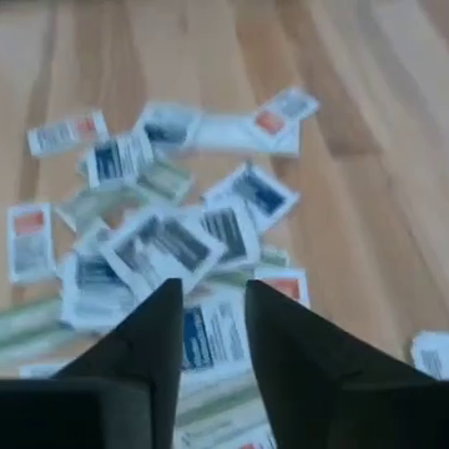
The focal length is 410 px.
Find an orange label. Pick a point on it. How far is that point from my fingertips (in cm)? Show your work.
Where the fingertips would meet: at (216, 294), depth ~ 10.9 cm
Orange label: at (30, 222), depth ~ 28.9 cm
Ahead = object depth - fingertip depth = 28.9 - 10.9 = 18.0 cm
Right of the fingertips ~ -11.5 cm
Down from the fingertips ~ -2.1 cm
Total distance = sqrt(ahead**2 + right**2 + down**2) = sqrt(18.0**2 + (-11.5)**2 + (-2.1)**2) = 21.5 cm
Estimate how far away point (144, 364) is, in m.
0.062
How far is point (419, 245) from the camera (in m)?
0.255
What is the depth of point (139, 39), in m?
0.390
